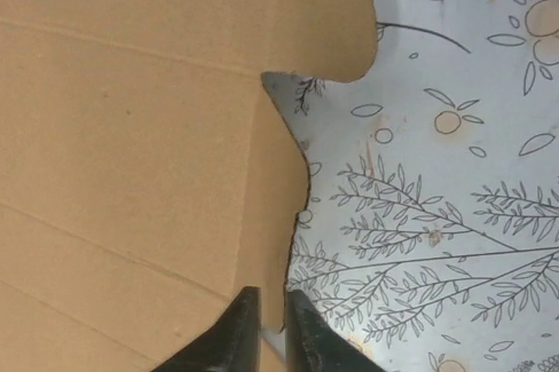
In this image, is the cardboard at <83, 100> less than 3 in from the tips of the fingers? Write 1 for yes and 0 for no.
0

